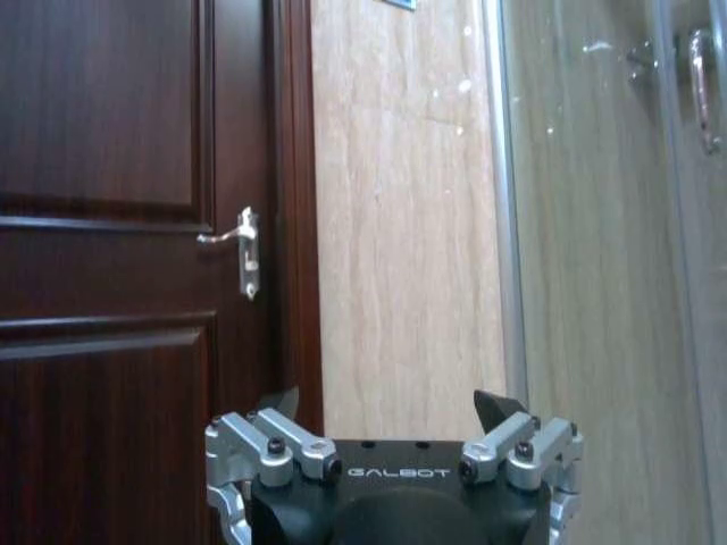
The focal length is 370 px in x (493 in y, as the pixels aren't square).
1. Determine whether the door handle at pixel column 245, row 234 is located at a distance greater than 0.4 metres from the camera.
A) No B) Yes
B
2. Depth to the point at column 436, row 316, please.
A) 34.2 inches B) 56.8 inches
A
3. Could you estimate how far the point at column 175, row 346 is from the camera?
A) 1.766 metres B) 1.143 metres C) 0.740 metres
C
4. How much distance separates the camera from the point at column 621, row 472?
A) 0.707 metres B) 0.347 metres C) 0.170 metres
A
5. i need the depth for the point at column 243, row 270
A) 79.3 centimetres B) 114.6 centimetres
A
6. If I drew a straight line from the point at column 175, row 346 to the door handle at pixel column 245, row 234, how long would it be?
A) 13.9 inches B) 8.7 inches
B
